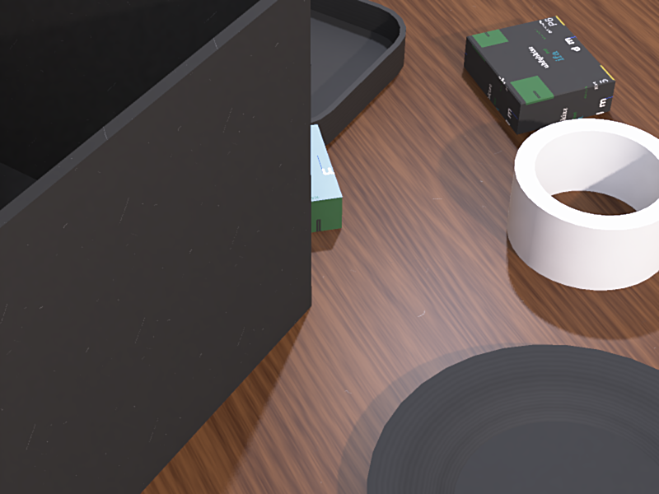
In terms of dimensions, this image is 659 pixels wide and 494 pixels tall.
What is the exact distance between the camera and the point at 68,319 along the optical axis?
54.3 cm

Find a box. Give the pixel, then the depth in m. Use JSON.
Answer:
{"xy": [538, 74], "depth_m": 0.872}

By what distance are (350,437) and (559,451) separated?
10.8 cm

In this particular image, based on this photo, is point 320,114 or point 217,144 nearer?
point 217,144

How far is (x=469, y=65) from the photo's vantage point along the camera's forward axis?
35.83 inches

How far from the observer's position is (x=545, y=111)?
86.3 centimetres

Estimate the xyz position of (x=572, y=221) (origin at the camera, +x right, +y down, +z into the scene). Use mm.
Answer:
(135, -14, 738)

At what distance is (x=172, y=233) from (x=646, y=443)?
272mm

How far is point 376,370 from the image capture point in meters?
0.721

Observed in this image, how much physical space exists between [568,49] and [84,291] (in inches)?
18.14

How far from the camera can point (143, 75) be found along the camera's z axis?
0.705 meters

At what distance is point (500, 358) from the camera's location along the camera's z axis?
707mm

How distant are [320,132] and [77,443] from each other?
322 millimetres

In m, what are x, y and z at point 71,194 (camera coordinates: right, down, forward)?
(-0.099, -0.020, 0.510)

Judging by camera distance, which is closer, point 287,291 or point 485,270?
point 287,291

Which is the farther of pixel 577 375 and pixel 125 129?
pixel 577 375

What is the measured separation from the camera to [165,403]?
647 millimetres

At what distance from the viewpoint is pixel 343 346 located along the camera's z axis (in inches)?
28.88
